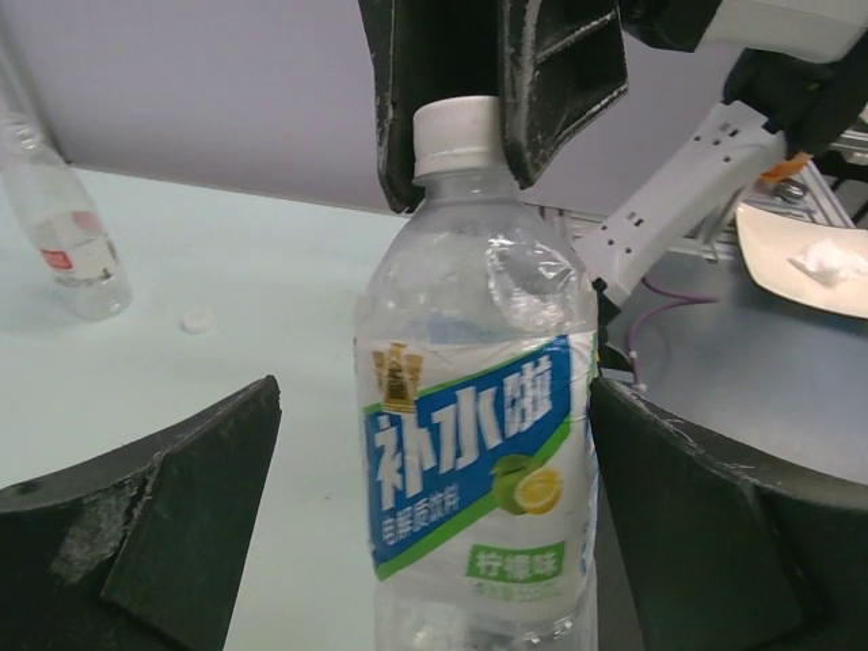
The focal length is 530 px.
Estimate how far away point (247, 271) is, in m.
0.667
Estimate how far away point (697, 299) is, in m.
0.729
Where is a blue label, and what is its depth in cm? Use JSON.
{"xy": [431, 457], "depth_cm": 13.3}
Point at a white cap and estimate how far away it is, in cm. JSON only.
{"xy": [456, 132], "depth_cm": 13.6}
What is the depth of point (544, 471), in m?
0.128
